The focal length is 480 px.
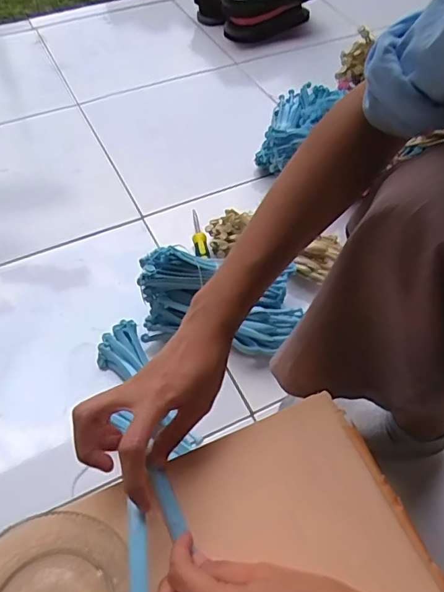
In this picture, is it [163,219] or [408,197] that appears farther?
[163,219]

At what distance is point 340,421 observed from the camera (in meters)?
0.362

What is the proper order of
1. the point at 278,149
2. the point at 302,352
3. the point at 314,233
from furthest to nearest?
the point at 278,149
the point at 302,352
the point at 314,233

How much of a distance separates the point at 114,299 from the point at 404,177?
0.497 meters

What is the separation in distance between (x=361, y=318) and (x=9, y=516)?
463 millimetres

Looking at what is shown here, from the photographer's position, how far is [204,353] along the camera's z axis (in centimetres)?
34.4

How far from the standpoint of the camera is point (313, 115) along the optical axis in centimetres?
83.9

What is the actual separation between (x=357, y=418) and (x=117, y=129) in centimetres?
84.2

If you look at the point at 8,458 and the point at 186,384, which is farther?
the point at 8,458

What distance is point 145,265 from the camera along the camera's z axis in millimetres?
624

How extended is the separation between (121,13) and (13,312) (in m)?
0.944

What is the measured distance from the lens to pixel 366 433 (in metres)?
0.575

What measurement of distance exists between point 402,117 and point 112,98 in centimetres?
83.7

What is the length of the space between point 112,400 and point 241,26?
1.083 m

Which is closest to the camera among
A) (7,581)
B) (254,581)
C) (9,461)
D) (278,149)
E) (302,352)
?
(254,581)

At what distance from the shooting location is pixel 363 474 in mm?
350

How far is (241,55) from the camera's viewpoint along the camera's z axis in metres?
1.121

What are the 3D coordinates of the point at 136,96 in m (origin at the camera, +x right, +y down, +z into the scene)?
(-0.187, -0.436, 1.035)

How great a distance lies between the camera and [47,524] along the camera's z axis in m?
0.313

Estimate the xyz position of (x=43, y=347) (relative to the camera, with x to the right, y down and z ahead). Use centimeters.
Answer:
(-24.8, 7.1, 66.2)

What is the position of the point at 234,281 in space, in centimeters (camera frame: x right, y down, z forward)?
(0.9, -1.1, 35.7)

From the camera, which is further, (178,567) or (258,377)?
(258,377)

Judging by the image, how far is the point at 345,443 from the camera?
356mm
